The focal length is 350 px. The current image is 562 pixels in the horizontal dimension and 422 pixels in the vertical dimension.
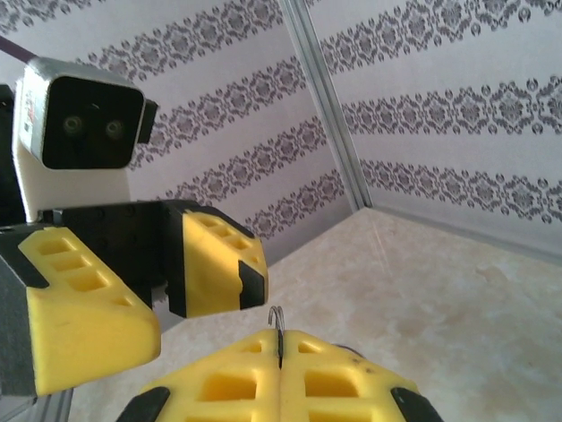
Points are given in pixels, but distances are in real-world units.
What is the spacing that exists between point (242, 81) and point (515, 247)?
1.879 feet

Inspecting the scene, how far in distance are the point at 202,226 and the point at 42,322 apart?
82 mm

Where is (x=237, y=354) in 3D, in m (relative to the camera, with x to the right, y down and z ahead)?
(-0.010, 0.031, 0.077)

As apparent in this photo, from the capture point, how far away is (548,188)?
1.522ft

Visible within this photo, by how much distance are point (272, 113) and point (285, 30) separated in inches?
6.72

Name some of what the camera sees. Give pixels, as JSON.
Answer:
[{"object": "wire", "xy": [277, 321]}]

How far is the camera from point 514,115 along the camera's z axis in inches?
18.02

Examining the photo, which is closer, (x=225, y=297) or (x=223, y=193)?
(x=225, y=297)

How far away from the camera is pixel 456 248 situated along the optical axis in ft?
1.880

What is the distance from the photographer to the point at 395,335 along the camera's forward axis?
467 mm

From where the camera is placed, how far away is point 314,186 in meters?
0.835

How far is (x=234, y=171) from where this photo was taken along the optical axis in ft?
2.458

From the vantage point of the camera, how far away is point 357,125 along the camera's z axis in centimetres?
76.7

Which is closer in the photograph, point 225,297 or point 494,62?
point 225,297

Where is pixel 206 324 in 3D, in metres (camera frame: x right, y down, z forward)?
(-0.141, 0.215, 0.662)

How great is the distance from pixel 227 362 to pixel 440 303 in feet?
1.583

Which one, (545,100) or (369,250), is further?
(369,250)

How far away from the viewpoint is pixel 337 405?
58 mm
